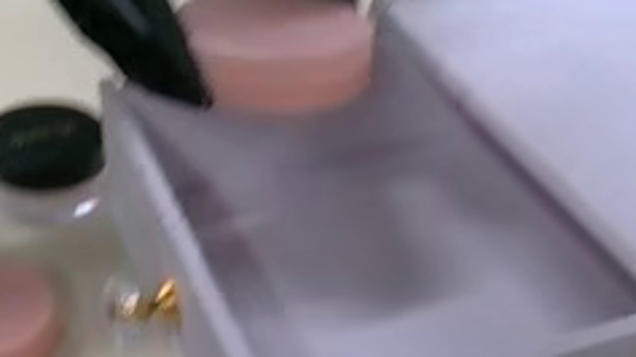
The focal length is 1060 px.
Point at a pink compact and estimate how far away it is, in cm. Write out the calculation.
Position in the image: (275, 52)
Endpoints: (191, 48), (374, 48)
Span in the image = 374 - 191 = 183 px
Real span ≈ 4.8 cm
Distance from the camera = focal length * real span / span in the image = 1060 * 4.8 / 183 = 27.8 cm
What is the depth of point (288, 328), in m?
0.275
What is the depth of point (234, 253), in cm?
29.6
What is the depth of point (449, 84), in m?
0.287
